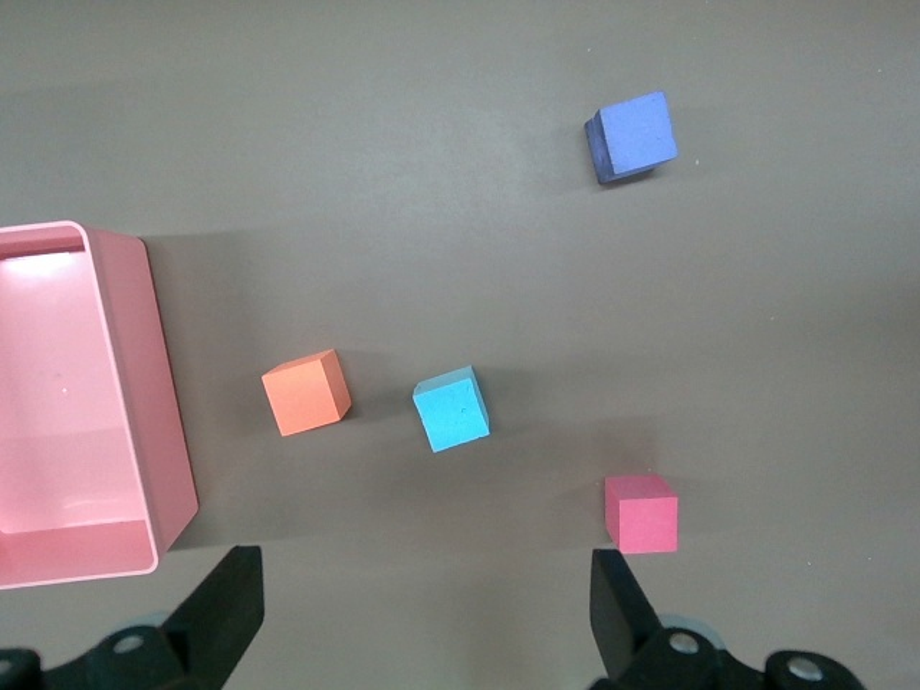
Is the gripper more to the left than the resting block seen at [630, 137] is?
Yes.
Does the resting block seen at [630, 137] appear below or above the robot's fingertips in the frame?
Above.
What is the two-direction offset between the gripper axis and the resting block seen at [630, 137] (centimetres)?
right by 15.4 and up by 22.0
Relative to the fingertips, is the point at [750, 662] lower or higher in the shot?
Lower.
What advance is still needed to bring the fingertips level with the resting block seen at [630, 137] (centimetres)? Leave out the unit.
34.0
